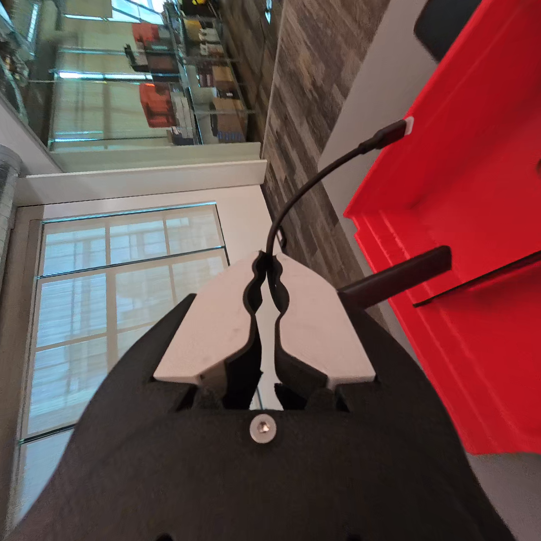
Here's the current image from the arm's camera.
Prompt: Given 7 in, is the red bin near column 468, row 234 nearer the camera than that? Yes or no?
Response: no

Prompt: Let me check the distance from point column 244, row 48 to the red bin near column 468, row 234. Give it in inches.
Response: 162.2 in

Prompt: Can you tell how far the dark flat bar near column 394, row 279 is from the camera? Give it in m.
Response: 0.163 m

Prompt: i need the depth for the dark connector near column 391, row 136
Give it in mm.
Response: 114 mm

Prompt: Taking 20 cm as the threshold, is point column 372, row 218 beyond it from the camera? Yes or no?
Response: yes

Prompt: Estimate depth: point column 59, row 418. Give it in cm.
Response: 203.6 cm

